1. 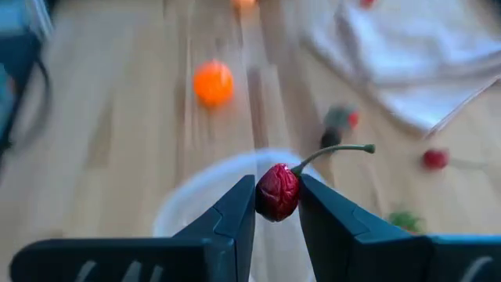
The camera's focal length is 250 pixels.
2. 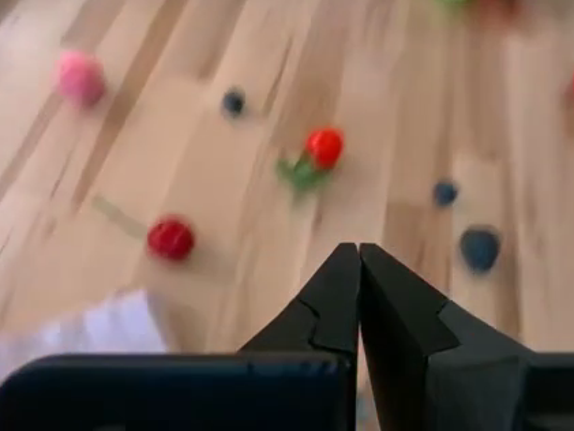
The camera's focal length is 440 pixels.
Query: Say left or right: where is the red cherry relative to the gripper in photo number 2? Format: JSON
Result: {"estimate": "left"}
